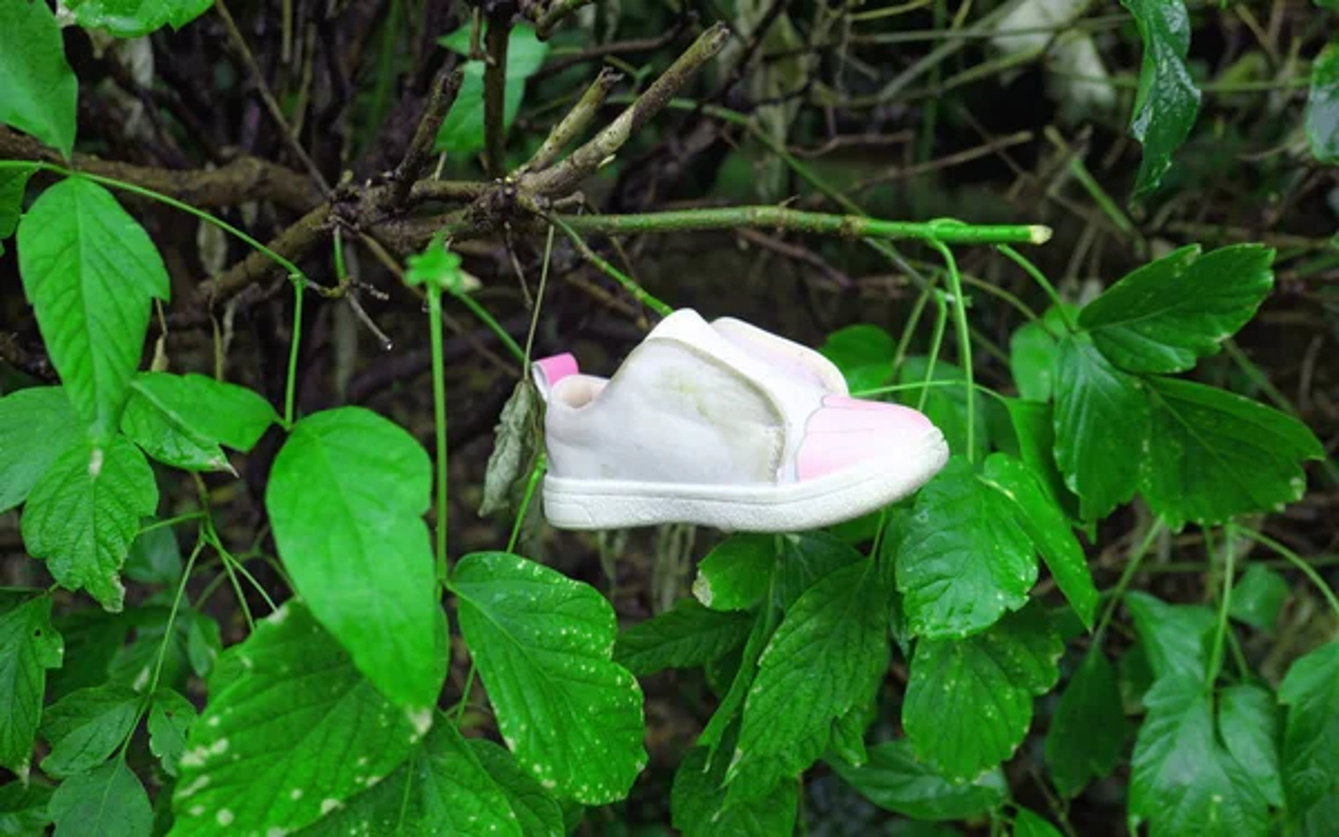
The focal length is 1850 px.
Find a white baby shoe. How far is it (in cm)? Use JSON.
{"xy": [721, 436], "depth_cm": 65.5}
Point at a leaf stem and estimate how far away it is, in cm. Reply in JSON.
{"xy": [440, 425], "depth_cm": 57.3}
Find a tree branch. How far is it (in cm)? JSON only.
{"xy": [628, 119], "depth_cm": 65.5}
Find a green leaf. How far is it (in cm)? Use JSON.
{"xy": [364, 545], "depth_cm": 53.5}
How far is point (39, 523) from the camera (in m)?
0.678
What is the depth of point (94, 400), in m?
0.550
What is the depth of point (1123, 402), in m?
0.759
